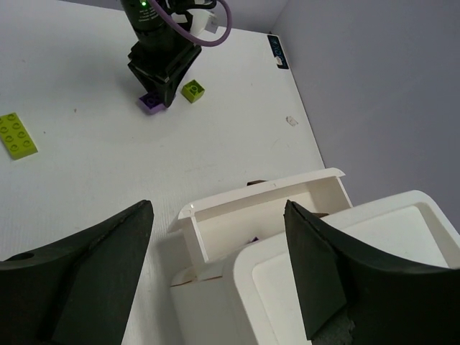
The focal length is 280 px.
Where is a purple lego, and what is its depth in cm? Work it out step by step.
Position in the image: (151, 103)
Opposite edges: (146, 95), (155, 113)
Size in the image = √((155 - 146)² + (113 - 95)²) = 20 px
Physical size ≈ 3.6 cm
Distance from the camera = focal length · physical size / size in the image = 280 · 3.6 / 20 = 50.4 cm
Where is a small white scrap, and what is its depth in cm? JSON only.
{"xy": [290, 118], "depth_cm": 64.6}
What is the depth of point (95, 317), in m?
0.088
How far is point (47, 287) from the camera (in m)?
0.065
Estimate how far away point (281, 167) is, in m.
0.584
